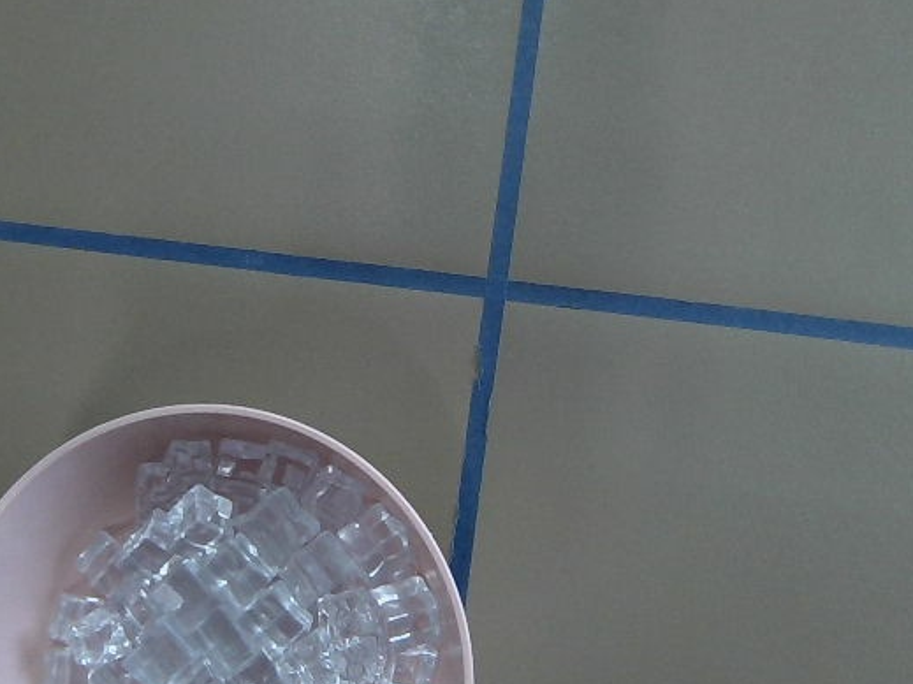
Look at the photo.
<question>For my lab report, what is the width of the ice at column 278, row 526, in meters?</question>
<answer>I'd put it at 0.026 meters.</answer>
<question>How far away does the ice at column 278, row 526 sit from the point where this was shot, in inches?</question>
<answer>13.3 inches, roughly.</answer>
